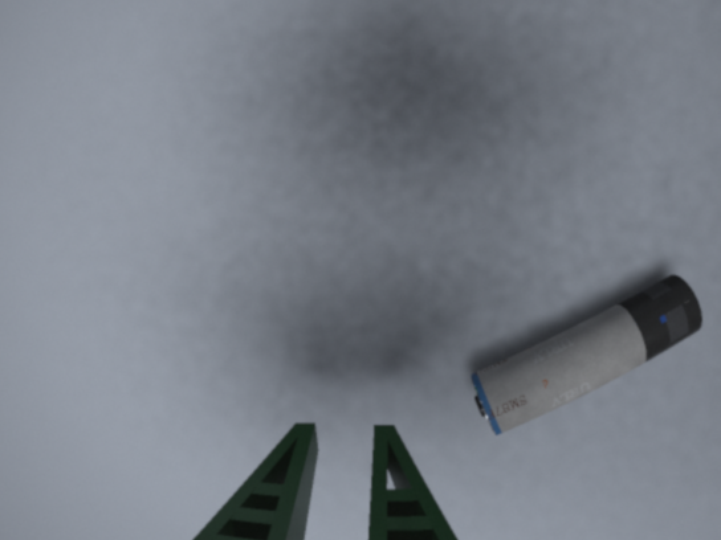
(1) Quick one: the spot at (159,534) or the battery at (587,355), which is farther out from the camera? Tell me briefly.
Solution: the spot at (159,534)
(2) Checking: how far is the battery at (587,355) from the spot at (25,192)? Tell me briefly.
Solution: Straight line: 0.163 meters.
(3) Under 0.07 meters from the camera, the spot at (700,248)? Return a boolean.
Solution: false
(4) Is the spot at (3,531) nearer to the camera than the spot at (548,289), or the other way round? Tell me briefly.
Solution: That's the spot at (548,289).
